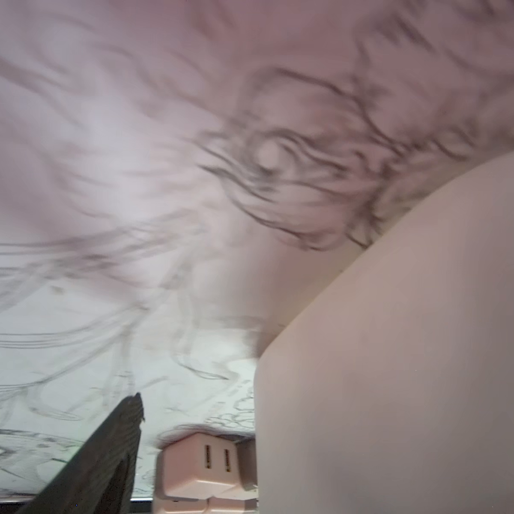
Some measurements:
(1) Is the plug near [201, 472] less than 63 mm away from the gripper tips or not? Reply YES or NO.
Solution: NO
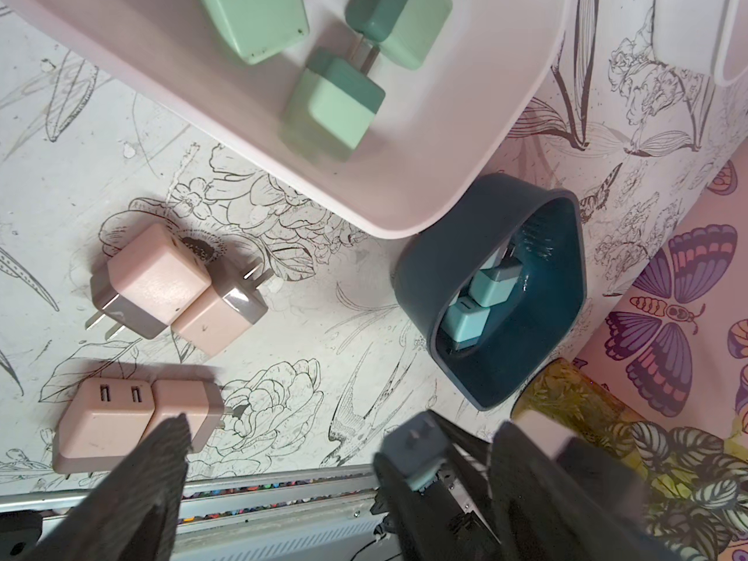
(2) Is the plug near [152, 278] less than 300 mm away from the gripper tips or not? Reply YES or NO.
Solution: YES
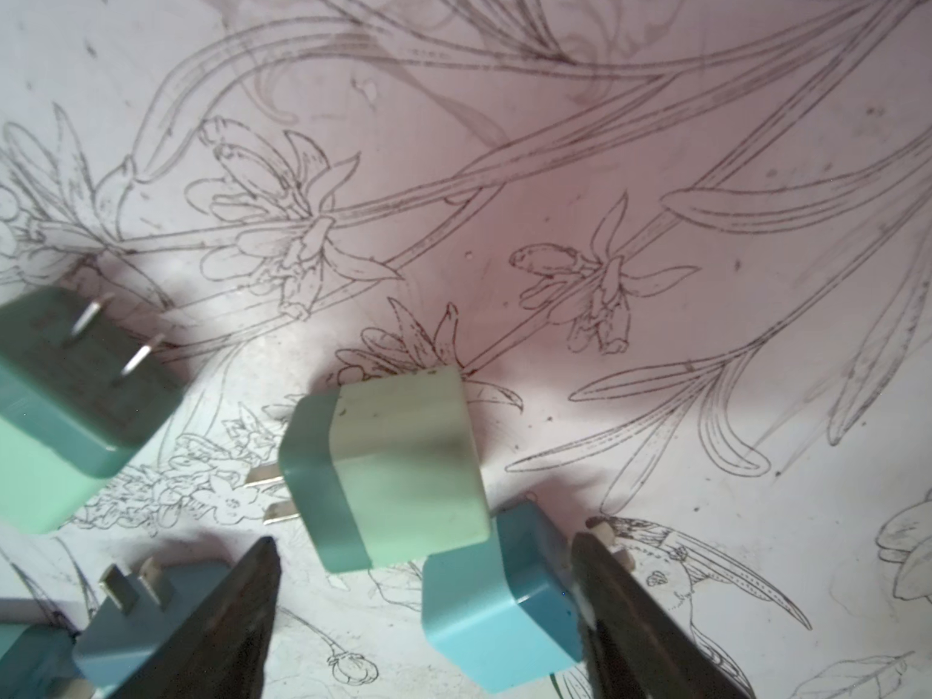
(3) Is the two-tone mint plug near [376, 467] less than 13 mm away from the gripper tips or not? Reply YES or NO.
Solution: NO
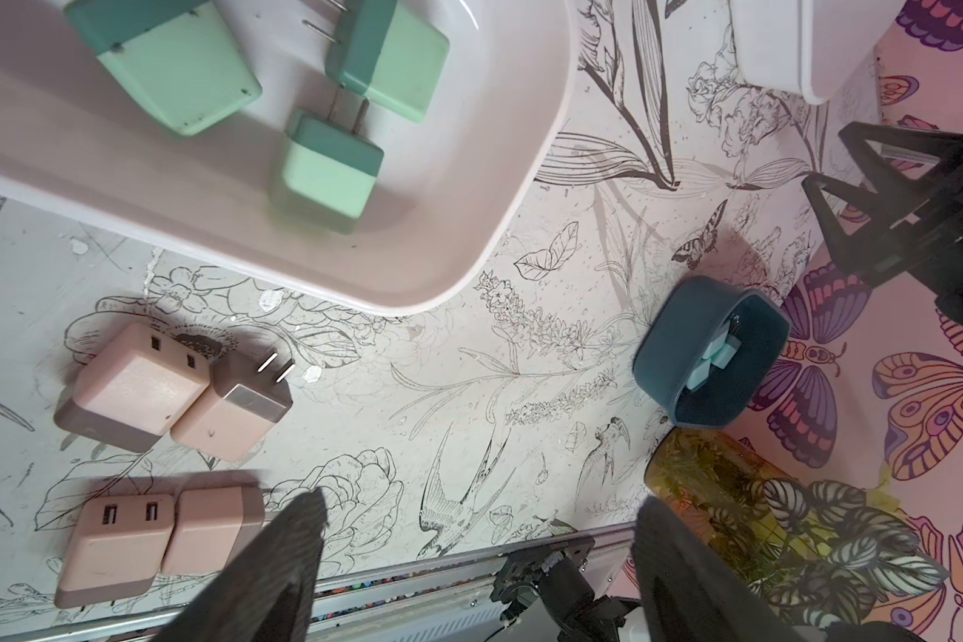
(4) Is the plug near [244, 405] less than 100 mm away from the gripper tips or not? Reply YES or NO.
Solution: NO
